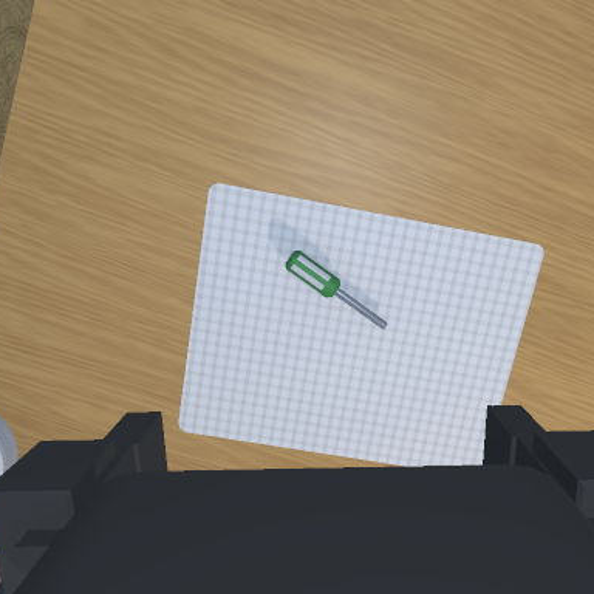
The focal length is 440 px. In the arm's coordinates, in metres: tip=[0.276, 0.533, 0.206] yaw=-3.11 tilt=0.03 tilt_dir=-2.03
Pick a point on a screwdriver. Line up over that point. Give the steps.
Screwdriver: at (325, 283)
Spot straight below the gripper: (320, 307)
Offset right in the picture ≈ 0.005 m
Offset up in the picture ≈ 0.022 m
Picture right, in the arm's axes = (cos(yaw), sin(yaw)) = (cos(-3.11), sin(-3.11)) = (-1.000, -0.032)
Picture up, in the arm's axes = (-sin(yaw), cos(yaw)) = (0.032, -1.000)
Move = offset right × picture right + offset up × picture up = 0.005 × (-1.000, -0.032) + 0.022 × (0.032, -1.000) = (-0.004, -0.022) m
Goal = tip + move = (0.276, 0.533) + (-0.004, -0.022) = (0.272, 0.511) m
Length of the move = √((-0.004)² + (-0.022)²) = 0.022 m
Lined up to begin with (within 0.02 m)? 0.022 ≥ 0.02, so no
